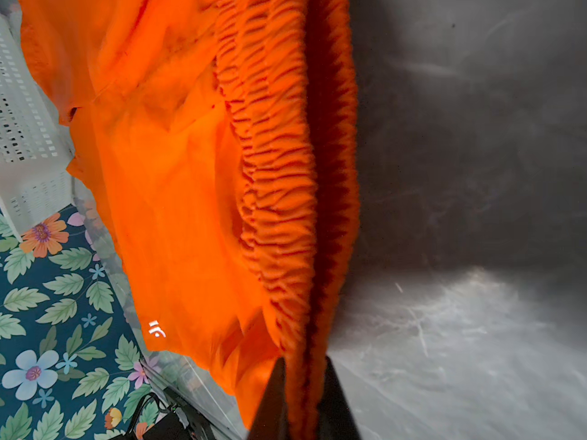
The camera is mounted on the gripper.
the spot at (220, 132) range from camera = 12.9 cm.
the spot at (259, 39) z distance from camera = 9.5 cm.
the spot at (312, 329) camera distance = 8.9 cm.
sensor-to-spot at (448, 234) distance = 9.7 cm.
